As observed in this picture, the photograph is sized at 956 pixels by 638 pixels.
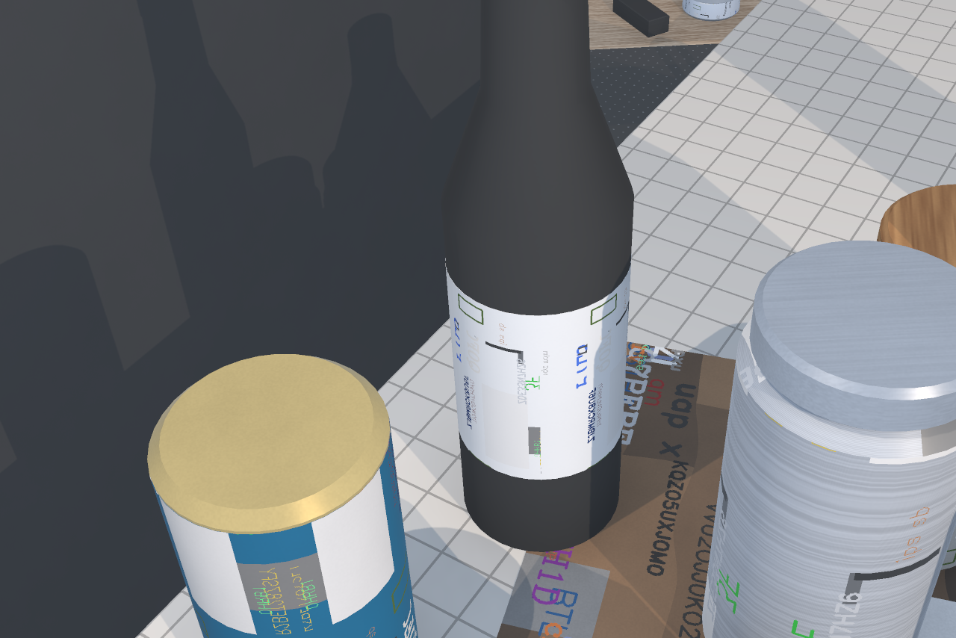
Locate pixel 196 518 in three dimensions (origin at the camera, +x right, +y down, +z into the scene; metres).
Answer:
(-0.072, 0.051, 0.306)

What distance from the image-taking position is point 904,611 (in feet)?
1.14

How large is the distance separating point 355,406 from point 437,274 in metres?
0.68

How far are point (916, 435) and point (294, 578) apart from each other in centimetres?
16.4

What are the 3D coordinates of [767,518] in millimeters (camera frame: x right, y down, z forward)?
(80, 55, 333)

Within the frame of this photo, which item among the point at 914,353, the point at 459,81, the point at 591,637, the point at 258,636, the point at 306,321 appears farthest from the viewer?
the point at 459,81

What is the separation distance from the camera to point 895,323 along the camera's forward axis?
308 millimetres

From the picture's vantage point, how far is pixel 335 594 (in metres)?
0.33

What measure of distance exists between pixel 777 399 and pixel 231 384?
150 mm

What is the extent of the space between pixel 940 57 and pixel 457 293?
17.55 inches

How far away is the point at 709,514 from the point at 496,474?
88 millimetres

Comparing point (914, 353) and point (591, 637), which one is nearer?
point (914, 353)

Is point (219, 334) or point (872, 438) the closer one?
point (872, 438)

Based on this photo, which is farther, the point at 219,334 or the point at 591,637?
the point at 219,334

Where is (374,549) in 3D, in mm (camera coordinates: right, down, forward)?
(-29, 64, 331)

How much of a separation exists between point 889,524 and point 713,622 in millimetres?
91

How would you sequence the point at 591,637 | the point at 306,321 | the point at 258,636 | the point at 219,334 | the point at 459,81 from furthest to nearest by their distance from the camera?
the point at 459,81 > the point at 306,321 > the point at 219,334 > the point at 591,637 > the point at 258,636

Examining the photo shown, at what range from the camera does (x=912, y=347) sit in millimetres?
300

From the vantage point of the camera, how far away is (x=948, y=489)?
0.31 meters

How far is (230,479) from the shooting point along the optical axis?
1.022 ft

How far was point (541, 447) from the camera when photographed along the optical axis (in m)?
0.40

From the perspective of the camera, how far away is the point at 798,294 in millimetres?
318

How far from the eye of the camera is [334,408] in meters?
0.33
